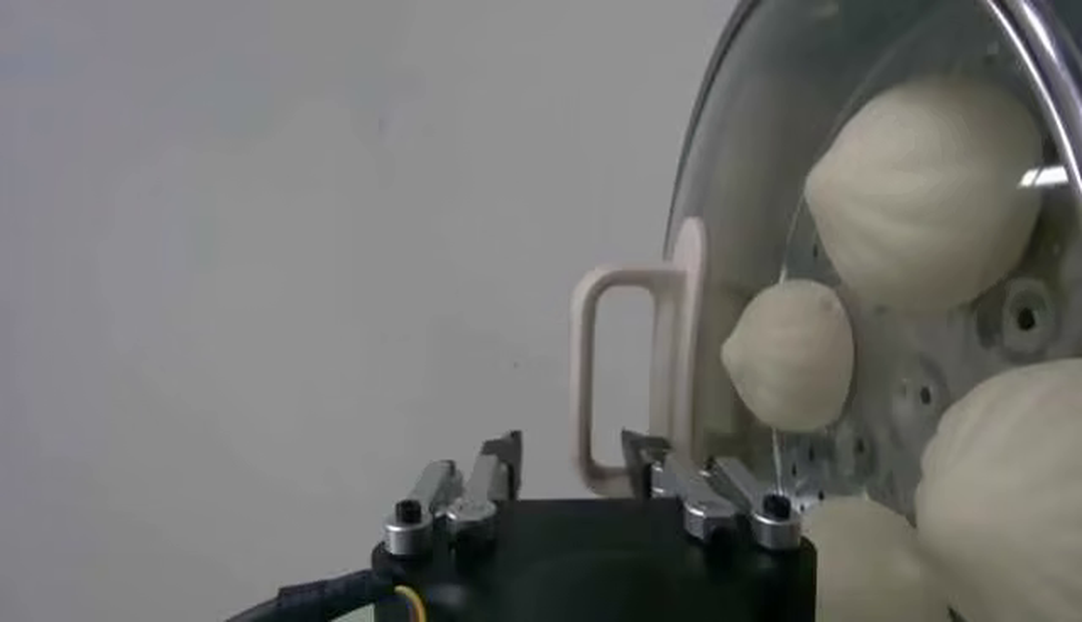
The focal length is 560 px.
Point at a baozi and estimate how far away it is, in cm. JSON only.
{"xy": [922, 171], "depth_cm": 17.1}
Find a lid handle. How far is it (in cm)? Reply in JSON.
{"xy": [606, 376], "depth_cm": 55.1}
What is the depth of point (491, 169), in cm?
51.7
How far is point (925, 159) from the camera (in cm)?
17.1
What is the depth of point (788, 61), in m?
0.237
